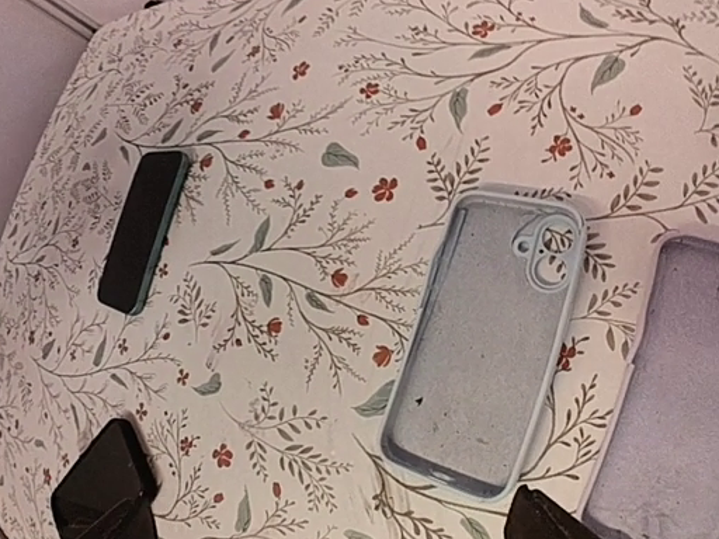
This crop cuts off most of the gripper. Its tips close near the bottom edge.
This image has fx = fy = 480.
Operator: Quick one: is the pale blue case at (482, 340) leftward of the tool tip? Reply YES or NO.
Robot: NO
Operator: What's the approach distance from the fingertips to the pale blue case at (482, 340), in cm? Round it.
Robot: 13 cm
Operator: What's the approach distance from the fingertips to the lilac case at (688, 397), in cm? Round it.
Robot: 7 cm
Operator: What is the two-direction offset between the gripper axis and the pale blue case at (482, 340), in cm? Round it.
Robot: 8 cm to the right and 4 cm down
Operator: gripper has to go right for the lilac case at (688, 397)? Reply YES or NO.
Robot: YES
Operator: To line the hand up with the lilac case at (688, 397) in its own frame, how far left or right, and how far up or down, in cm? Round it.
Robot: 17 cm to the right and 3 cm down
